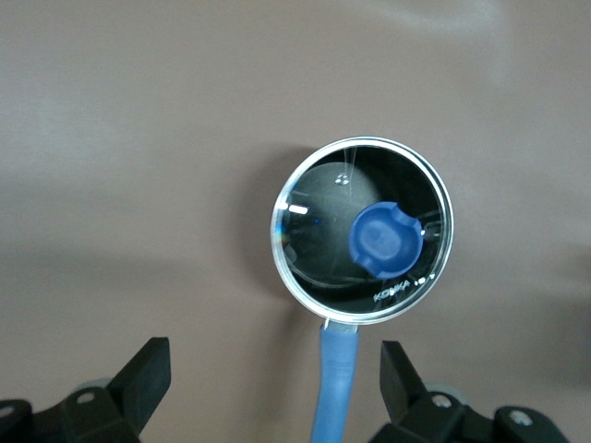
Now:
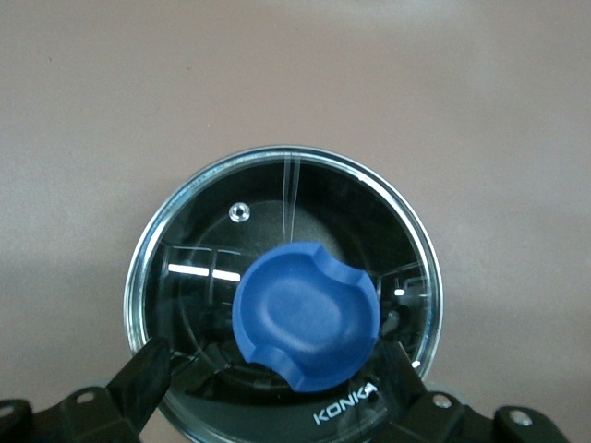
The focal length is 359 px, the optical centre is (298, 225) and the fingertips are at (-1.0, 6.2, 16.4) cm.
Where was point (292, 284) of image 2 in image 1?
[377, 224]
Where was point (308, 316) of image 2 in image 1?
[384, 241]
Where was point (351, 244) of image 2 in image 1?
[390, 194]
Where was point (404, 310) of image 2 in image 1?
[425, 243]
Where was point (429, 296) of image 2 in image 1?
[444, 235]
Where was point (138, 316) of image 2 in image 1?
[279, 236]
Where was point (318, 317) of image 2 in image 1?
[389, 242]
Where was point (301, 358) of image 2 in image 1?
[380, 262]
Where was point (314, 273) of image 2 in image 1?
[389, 219]
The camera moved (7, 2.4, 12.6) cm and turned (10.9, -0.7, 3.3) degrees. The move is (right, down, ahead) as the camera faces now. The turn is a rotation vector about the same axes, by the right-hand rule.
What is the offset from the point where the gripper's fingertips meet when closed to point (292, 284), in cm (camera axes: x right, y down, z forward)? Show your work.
Same point in image 1: (377, 224)
Lens distortion: small
Without the rotation = (377, 224) rotated by (-10.9, 0.7, -3.3) degrees = (385, 288)
Disparity in x = 385 - 292 = 93 px
Pixels from centre = 385 - 298 = 87 px
Depth = (focal length × move right - pixels from centre × move ahead) / disparity = (359 × 7 - 87 × 12.6) / 93 = (2513 - 1096.2) / 93 = 1416.8 / 93 = 15.2 cm
Right of the camera = (x - centre x) × depth / focal length = (292 - 298) × 15.2 / 359 = -0.3 cm
Down from the camera = (y - centre y) × depth / focal length = (284 - 225) × 15.2 / 359 = 2.5 cm
From the fingertips = (right, down, depth) - fingertips = (-0.3, 2.5, 15.2) - (-1.0, 6.2, 16.4) = (0.7, -3.7, -1.2) cm
Between the fingers? no
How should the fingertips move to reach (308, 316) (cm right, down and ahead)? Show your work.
Same point in image 1: (384, 241)
Lens distortion: small
Without the rotation = (384, 241) rotated by (-10.9, 0.7, -3.3) degrees = (394, 306)
Disparity in x = 394 - 308 = 86 px
Pixels from centre = 394 - 298 = 96 px
Depth = (focal length × move right - pixels from centre × move ahead) / disparity = (359 × 7 - 96 × 12.6) / 86 = (2513 - 1209.6) / 86 = 1303.4 / 86 = 15.2 cm
Right of the camera = (x - centre x) × depth / focal length = (308 - 298) × 15.2 / 359 = 0.4 cm
Down from the camera = (y - centre y) × depth / focal length = (316 - 225) × 15.2 / 359 = 3.9 cm
From the fingertips = (right, down, depth) - fingertips = (0.4, 3.9, 15.2) - (-1.0, 6.2, 16.4) = (1.4, -2.3, -1.2) cm
Between the fingers? no
